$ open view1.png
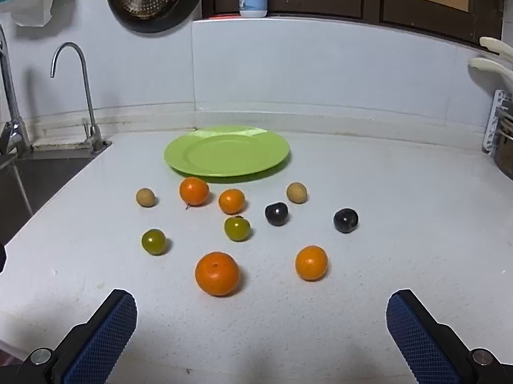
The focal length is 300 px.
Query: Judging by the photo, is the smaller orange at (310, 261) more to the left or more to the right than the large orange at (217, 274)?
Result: Right
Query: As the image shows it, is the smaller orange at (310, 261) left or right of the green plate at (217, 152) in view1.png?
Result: Right
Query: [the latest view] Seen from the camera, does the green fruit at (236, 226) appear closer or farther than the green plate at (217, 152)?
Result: Closer
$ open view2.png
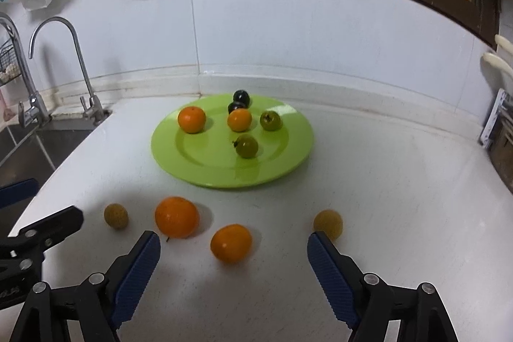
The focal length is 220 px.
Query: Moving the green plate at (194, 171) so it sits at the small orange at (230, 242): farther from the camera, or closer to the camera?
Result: Closer
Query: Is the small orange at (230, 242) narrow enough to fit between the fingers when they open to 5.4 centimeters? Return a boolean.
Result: True
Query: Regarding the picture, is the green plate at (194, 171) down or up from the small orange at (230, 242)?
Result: Up
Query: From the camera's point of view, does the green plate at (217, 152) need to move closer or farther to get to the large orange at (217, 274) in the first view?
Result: Closer
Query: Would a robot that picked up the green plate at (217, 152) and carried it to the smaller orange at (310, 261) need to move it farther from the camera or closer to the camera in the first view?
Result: Closer
